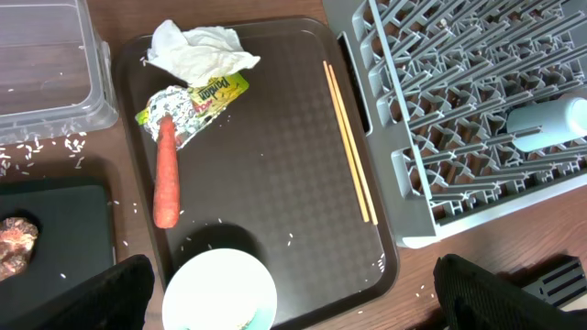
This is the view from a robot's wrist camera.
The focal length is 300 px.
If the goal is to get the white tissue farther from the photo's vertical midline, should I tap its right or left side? right
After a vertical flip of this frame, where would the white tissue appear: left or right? left
